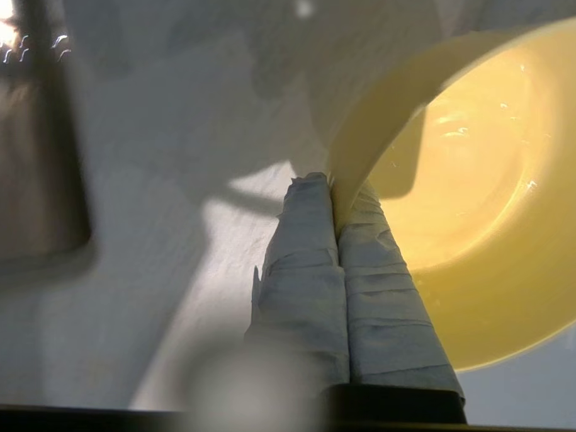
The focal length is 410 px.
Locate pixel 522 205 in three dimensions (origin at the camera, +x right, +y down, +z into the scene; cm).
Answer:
(10.3, -0.5, 17.6)

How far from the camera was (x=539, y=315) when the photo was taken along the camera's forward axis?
16.6 cm

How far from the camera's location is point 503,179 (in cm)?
17.4

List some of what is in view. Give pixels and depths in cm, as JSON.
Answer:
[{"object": "tilted yellow-green bowl", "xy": [515, 194], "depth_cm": 17.6}]

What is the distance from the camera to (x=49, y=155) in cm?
15.0

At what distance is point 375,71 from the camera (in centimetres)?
17.6

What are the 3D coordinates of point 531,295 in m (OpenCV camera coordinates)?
(0.104, 0.034, 0.171)

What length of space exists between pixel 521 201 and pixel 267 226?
11.6 centimetres

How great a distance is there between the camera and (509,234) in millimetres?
179

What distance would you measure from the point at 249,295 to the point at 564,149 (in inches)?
6.43

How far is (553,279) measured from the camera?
169 mm

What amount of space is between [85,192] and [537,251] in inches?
7.39

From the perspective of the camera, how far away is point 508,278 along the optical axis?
0.18 meters

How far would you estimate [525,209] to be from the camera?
0.18 meters
